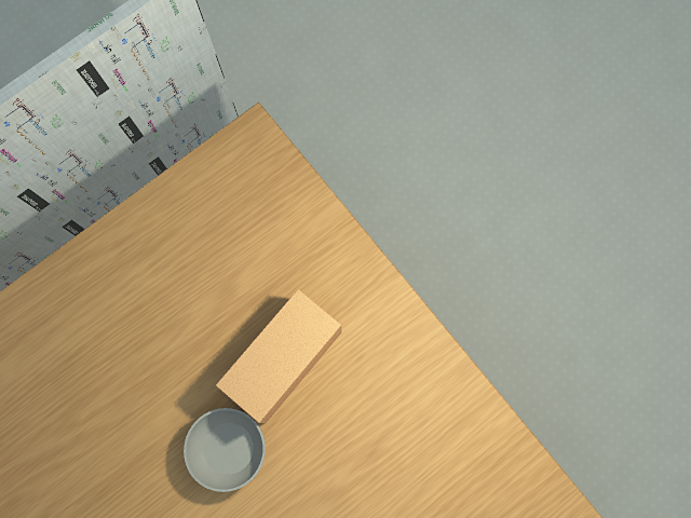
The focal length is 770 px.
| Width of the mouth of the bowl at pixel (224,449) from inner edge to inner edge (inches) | 4.3 |
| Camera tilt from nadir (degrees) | 12 |
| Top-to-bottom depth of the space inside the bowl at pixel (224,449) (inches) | 1.5 |
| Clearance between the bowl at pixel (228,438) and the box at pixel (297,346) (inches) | 0.2 |
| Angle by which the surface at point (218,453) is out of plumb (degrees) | 90 |
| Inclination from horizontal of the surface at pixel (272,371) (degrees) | 0 |
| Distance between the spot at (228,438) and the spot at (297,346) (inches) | 7.4 |
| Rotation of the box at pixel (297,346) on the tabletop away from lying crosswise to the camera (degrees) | 50 |
